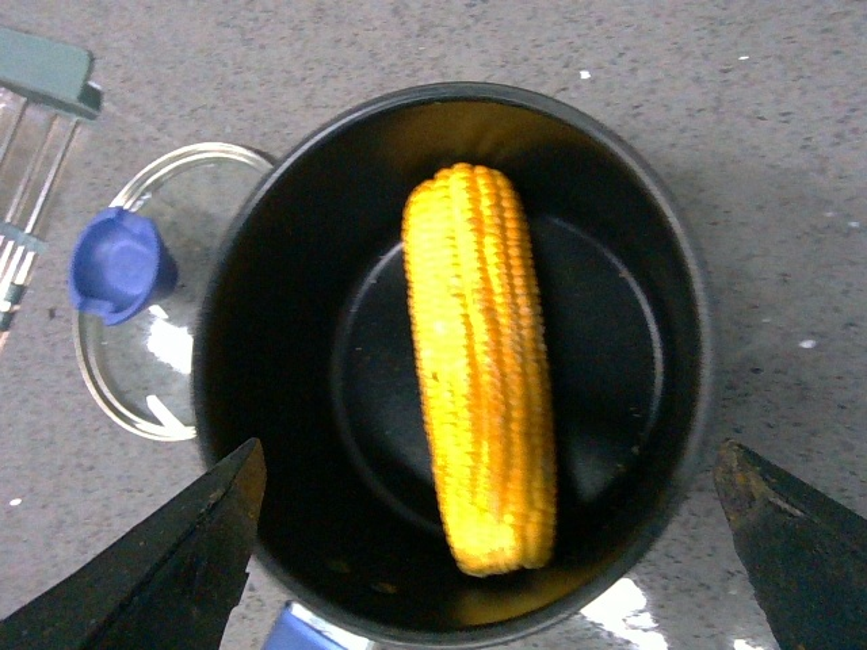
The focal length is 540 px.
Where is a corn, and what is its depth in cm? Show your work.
Location: (470, 276)
Edges: (457, 164), (507, 570)
Size in pixels = sqrt((507 - 457)^2 + (570 - 164)^2) = 409 px
Real size ≈ 15.0 cm
Distance from the camera = focal length * real size / size in pixels = 540 * 15.0 / 409 = 19.8 cm
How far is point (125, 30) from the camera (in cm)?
37.8
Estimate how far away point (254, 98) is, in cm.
32.2
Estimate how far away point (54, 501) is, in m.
0.332
